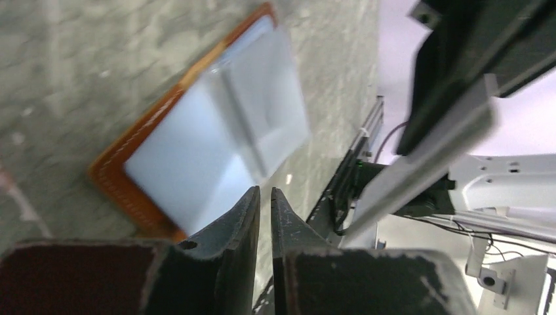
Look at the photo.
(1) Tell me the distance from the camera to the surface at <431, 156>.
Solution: Approximately 4.5 inches.
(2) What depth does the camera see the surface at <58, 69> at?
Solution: Approximately 3.7 inches.
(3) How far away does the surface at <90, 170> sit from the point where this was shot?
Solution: Approximately 4.3 inches.
